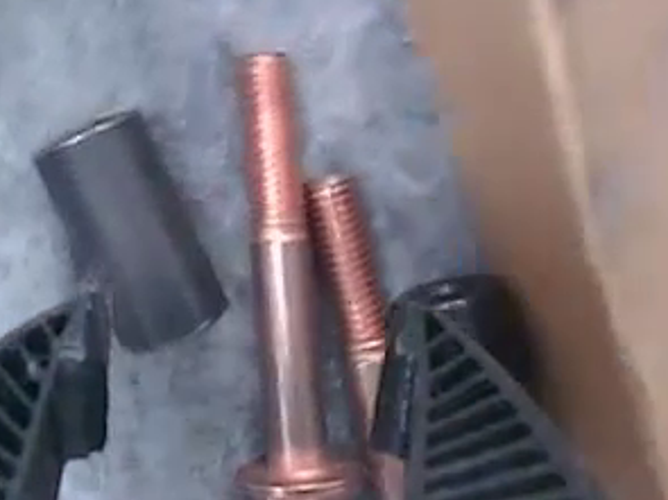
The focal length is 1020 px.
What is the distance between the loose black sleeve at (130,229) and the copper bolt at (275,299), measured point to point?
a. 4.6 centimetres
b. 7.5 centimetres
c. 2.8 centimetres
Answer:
c.
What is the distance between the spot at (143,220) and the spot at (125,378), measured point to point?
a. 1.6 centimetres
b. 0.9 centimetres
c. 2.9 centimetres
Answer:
c.
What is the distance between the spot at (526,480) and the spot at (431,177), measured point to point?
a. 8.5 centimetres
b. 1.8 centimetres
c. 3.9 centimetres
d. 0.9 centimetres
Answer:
a.
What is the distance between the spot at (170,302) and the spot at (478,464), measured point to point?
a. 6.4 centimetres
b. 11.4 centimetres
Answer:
a.
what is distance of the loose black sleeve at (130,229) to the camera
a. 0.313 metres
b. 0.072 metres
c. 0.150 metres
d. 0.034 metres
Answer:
c.
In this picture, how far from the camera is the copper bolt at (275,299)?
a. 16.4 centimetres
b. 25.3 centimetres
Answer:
a.
